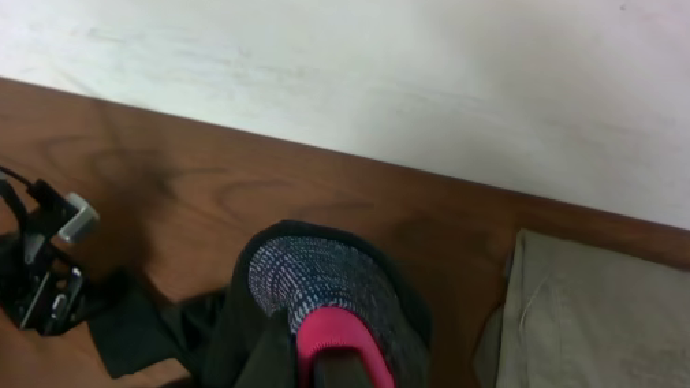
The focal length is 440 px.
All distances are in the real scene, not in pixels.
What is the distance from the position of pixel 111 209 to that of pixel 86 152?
0.370ft

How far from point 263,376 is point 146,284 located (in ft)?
1.734

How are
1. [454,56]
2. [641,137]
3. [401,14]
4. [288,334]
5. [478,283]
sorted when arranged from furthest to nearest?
[478,283] → [641,137] → [454,56] → [401,14] → [288,334]

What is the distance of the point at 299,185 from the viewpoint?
599 mm

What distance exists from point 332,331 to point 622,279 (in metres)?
0.513

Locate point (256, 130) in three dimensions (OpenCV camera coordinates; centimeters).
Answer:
(-12.9, -9.2, 63.0)

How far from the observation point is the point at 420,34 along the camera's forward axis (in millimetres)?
416

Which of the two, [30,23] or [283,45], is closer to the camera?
[283,45]

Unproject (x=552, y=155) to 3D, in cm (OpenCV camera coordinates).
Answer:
(23.1, -4.4, 51.6)

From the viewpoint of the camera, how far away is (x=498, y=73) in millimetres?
434

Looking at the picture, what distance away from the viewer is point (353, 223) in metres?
0.574

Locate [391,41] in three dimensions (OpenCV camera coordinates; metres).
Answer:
(0.044, -0.148, 0.432)

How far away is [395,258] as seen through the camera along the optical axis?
55.2cm

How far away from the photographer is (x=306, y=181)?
1.971 feet

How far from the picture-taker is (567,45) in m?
0.391

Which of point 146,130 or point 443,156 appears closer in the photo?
point 443,156

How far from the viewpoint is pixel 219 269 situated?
0.541 metres

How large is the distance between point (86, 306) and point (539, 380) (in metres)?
0.465

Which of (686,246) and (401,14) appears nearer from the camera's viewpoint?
(401,14)

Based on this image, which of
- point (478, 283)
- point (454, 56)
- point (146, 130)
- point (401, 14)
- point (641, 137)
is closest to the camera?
point (401, 14)

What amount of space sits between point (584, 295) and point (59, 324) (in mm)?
535

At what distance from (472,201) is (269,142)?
286mm

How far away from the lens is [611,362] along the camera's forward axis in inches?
18.14
